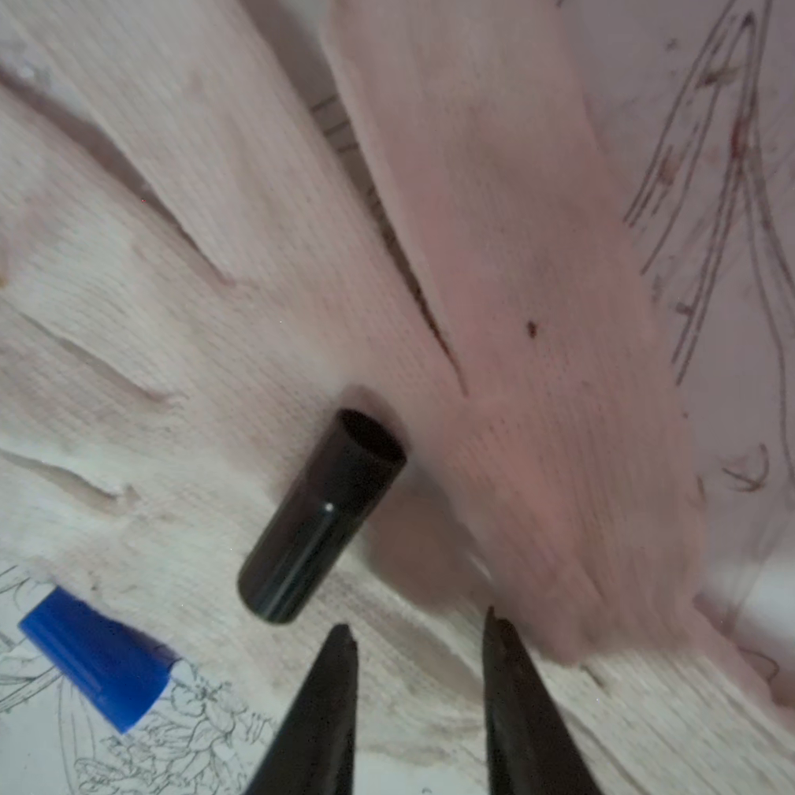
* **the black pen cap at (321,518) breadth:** 0.013 m
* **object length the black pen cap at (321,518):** 0.039 m
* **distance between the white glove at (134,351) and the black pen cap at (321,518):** 0.047 m
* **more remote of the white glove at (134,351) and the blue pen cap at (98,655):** the blue pen cap
